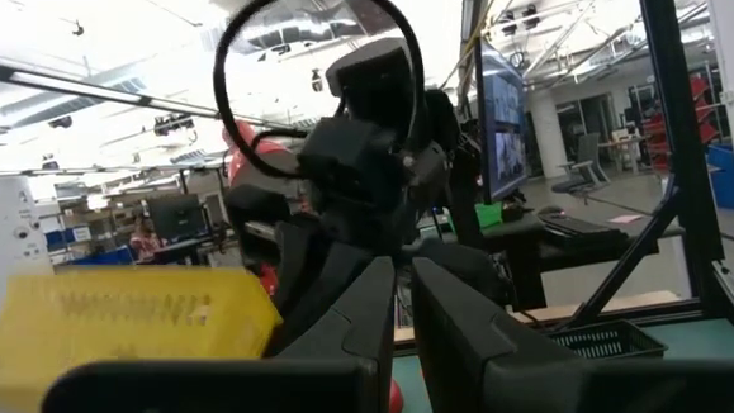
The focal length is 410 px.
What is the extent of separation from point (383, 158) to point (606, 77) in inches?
215.19

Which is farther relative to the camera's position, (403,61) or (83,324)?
(403,61)

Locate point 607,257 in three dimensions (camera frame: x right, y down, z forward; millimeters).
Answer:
(670, 143, 1140)

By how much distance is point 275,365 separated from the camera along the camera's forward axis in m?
0.035

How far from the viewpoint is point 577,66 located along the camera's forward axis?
4793 millimetres

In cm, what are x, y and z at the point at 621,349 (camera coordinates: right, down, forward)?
(42.7, 23.9, 68.6)

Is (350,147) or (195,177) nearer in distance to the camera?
(350,147)

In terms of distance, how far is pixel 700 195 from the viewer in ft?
2.159

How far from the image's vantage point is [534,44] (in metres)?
4.898

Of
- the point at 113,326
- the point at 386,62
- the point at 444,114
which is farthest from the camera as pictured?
the point at 444,114

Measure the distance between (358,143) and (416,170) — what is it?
0.065 metres

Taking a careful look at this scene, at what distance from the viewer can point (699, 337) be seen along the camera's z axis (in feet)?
2.209

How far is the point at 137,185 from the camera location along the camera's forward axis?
520.2 centimetres

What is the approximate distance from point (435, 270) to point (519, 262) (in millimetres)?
1231

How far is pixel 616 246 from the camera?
3.644 ft

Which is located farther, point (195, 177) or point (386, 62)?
point (195, 177)

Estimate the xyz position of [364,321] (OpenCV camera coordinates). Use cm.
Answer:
(0.0, 1.9, 6.9)

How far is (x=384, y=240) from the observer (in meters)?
0.245

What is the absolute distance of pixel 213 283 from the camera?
191 millimetres

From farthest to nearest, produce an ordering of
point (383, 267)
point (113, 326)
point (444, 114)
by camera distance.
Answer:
point (444, 114) → point (113, 326) → point (383, 267)

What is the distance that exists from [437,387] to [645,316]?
2.932 feet

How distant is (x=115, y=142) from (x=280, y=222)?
5.791m

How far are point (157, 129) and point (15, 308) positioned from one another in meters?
5.697
